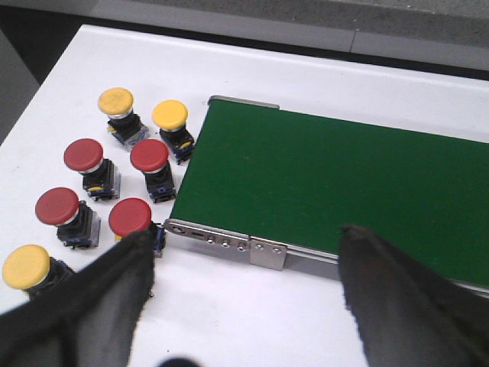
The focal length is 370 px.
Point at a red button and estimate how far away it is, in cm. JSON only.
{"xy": [56, 206], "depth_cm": 34.6}
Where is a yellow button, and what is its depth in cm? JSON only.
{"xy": [26, 267], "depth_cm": 31.5}
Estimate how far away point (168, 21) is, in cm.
55.5
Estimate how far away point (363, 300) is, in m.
0.102
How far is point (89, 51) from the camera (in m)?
0.555
